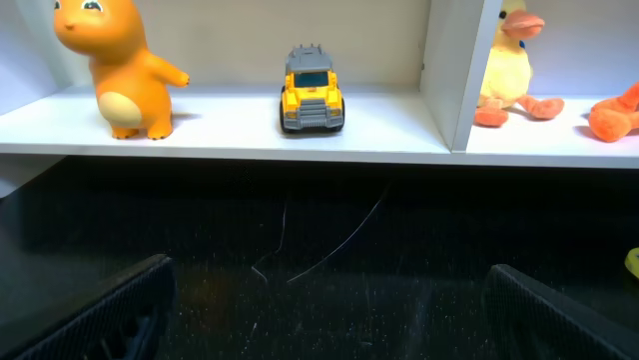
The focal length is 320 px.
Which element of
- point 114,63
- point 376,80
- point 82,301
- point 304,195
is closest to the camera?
point 82,301

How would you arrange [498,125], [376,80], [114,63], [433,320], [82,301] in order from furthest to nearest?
[376,80] > [498,125] > [114,63] > [433,320] > [82,301]

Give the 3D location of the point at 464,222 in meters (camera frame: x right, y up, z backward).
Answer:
(0.162, -0.044, -0.343)

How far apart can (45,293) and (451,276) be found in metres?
0.359

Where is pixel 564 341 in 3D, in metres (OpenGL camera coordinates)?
(0.052, -0.033, -0.066)

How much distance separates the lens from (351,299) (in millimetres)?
267

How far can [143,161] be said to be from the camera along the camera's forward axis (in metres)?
0.477

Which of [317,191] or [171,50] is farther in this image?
[171,50]

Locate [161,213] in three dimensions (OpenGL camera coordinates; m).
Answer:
(-0.175, -0.038, -0.374)

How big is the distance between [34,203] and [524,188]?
60.3 centimetres

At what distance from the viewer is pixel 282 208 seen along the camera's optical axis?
1.225 feet

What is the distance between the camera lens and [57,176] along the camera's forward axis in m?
0.449

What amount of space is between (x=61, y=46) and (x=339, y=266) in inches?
20.12

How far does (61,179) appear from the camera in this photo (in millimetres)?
444

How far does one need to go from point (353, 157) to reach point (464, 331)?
0.164m

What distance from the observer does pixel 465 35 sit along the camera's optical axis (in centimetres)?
26.6

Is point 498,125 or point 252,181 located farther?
point 252,181

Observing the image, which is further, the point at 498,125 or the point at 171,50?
the point at 171,50

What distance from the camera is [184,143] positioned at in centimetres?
31.6

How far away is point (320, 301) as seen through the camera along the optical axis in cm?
26.7

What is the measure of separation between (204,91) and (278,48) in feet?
0.392

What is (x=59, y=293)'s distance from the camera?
28.3cm
